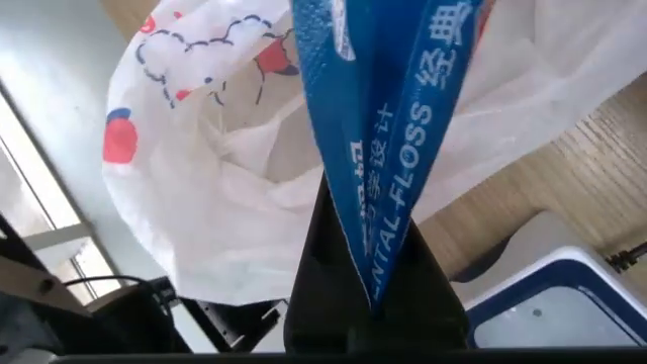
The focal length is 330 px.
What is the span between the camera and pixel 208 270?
0.212 metres

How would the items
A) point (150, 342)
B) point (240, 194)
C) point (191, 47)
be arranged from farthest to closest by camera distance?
point (150, 342)
point (240, 194)
point (191, 47)

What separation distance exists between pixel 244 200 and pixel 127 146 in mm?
91

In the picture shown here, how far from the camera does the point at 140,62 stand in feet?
0.555

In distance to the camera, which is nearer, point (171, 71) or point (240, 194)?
point (171, 71)

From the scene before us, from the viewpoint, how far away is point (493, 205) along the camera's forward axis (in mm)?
205

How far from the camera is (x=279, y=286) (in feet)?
0.695

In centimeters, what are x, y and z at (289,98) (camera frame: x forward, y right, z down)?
(24.9, -2.5, -6.1)

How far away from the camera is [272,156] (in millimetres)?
258

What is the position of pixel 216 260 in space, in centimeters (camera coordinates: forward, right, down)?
(21.7, -6.9, 5.4)

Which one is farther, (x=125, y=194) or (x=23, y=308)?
(x=23, y=308)

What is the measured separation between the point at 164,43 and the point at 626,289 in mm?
268

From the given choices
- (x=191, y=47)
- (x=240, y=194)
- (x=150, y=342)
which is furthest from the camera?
(x=150, y=342)

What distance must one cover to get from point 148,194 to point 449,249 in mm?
195

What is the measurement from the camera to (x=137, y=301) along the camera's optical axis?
37.5 centimetres

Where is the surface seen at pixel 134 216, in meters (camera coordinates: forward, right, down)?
(0.196, -0.112, 0.023)

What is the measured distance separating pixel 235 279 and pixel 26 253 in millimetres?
227

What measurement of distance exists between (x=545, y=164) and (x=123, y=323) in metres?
0.412

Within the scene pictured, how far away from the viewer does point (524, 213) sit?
0.199 meters

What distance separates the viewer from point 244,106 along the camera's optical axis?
0.856 ft

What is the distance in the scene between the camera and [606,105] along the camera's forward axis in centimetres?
17.8

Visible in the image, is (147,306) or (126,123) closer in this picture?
(126,123)

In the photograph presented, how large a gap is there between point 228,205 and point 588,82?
9.27 inches
